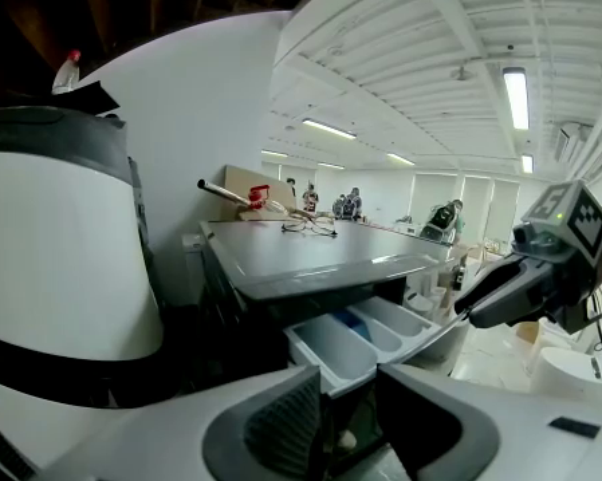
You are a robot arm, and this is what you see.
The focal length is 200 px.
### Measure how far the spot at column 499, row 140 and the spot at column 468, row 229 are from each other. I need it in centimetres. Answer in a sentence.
The Euclidean distance from the spot at column 499, row 140 to the spot at column 468, row 229 measures 280.2 centimetres.

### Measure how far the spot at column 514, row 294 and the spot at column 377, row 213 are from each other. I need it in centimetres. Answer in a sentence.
The Euclidean distance from the spot at column 514, row 294 to the spot at column 377, row 213 measures 563.7 centimetres.

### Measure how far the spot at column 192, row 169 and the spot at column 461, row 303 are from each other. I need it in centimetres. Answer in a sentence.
The Euclidean distance from the spot at column 192, row 169 to the spot at column 461, row 303 measures 159.7 centimetres.

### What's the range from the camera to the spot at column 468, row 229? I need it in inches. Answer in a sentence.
The range from the camera to the spot at column 468, row 229 is 174.9 inches.

